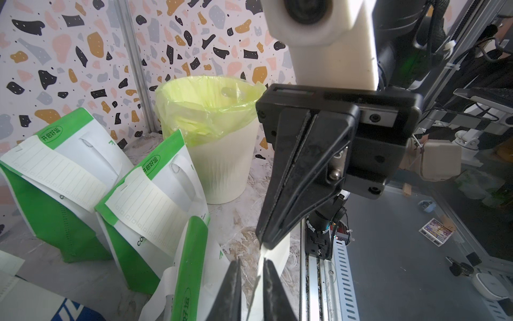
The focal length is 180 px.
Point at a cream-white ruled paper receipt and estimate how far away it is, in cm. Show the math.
Location: (43, 157)
Edges: (45, 186), (65, 156)
Size in pixels = √((65 − 45)² + (186 − 156)²) = 36 px
Actual size ≈ 6.2 cm
Depth = focal length × actual size / size in pixels = 180 × 6.2 / 36 = 31.0 cm
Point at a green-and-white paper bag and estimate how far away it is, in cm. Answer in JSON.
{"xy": [147, 209], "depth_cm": 26.9}
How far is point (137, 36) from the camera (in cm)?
66.4
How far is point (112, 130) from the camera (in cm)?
68.2
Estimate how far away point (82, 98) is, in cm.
56.2
